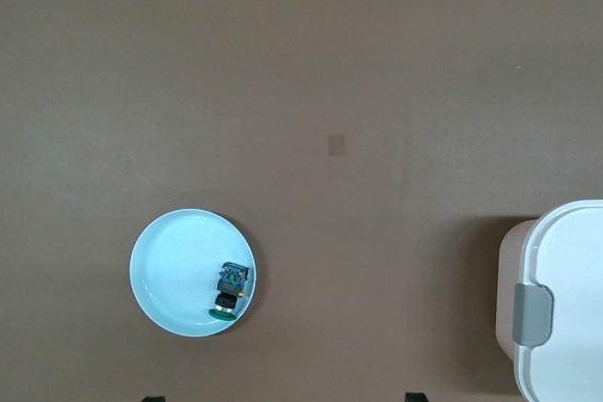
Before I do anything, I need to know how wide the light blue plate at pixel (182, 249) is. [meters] 0.183 m.
